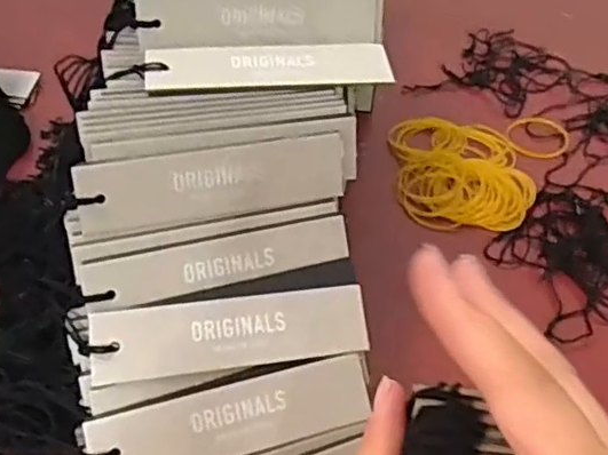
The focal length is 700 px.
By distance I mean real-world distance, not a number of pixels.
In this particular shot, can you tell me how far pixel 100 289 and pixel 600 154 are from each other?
377mm

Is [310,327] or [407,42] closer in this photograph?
[310,327]

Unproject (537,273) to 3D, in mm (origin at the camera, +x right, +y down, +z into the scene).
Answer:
(145, 29, 431)

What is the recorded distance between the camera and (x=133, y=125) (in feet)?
1.086

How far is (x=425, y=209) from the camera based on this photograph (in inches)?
18.21

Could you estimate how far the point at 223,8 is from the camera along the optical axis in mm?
362

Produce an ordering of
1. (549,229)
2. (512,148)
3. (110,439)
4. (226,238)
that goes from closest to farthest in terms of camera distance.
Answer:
(110,439), (226,238), (549,229), (512,148)

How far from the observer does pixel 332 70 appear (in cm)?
36.5

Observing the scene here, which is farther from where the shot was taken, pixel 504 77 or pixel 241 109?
pixel 504 77

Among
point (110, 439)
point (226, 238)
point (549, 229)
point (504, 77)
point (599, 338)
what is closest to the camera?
point (110, 439)

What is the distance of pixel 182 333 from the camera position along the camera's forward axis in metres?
0.313

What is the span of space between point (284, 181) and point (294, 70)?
0.210 ft

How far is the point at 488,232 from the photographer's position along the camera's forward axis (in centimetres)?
45.1

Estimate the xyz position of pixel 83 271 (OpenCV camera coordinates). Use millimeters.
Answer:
(-100, 20, 316)

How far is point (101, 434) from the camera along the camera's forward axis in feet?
0.976

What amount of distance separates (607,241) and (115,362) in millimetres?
316

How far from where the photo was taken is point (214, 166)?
332 millimetres

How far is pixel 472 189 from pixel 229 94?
192 mm

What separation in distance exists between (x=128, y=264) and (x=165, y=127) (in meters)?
0.068

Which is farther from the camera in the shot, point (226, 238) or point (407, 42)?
point (407, 42)

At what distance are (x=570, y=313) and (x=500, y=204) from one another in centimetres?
8.7

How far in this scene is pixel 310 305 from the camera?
1.079 feet

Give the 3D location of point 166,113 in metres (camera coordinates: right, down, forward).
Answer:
(-0.067, -0.055, 0.339)
